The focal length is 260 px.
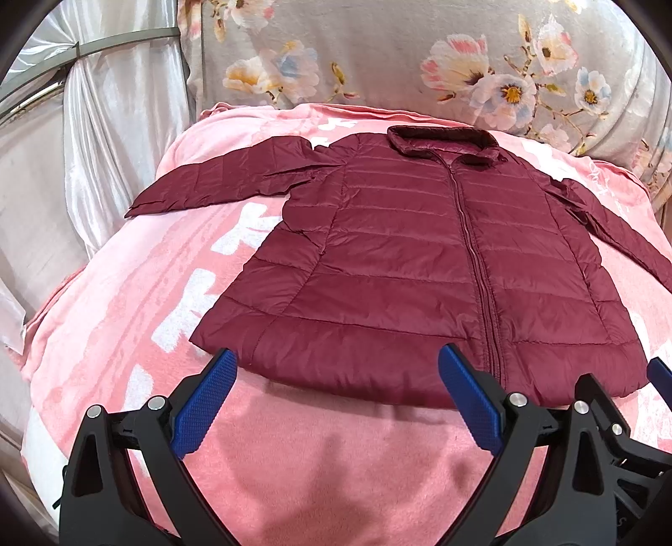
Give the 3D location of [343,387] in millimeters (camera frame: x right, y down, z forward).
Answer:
(6, 82, 173)

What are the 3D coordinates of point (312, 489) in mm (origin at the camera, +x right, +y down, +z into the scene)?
(-17, 158, 138)

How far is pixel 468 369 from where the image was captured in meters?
0.086

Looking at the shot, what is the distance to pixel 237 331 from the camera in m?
0.208

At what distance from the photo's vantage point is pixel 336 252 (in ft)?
0.926

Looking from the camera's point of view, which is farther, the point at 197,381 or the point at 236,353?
the point at 236,353

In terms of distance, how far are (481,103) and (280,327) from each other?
0.723 metres

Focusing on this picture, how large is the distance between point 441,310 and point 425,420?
0.093 meters

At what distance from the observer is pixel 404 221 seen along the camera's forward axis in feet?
1.016

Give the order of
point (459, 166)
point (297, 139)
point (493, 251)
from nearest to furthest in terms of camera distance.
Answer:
point (493, 251) < point (459, 166) < point (297, 139)

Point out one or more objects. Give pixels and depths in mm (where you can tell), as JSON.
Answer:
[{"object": "pink blanket", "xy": [294, 462], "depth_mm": 154}, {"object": "dark red quilted jacket", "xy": [403, 261], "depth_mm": 262}, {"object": "grey floral cloth", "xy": [420, 55]}]

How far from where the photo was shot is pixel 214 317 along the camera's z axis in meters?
0.223

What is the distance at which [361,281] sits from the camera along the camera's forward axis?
24.7 cm

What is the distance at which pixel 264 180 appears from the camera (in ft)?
1.383

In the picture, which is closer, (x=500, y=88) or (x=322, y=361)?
(x=322, y=361)

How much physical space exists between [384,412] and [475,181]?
1.289 feet

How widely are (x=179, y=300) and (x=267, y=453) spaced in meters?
0.207

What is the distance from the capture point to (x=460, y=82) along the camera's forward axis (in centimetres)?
46.1
